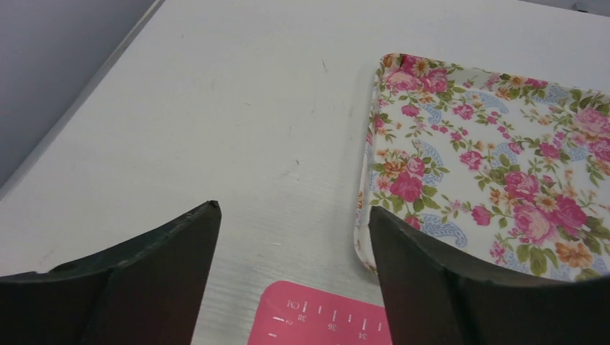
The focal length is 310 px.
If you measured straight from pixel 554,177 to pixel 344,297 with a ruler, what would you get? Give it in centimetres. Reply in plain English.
~20.1 centimetres

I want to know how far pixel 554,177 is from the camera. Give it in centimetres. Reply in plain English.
Depth: 25.1 centimetres.

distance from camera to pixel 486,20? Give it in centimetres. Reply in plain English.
Pixel 486,20 sits about 36.2 centimetres away.

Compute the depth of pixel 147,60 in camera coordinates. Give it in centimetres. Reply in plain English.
Looks like 30.0 centimetres.

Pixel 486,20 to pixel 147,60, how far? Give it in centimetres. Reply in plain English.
Roughly 37.9 centimetres.

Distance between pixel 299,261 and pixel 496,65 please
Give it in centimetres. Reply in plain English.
~29.1 centimetres

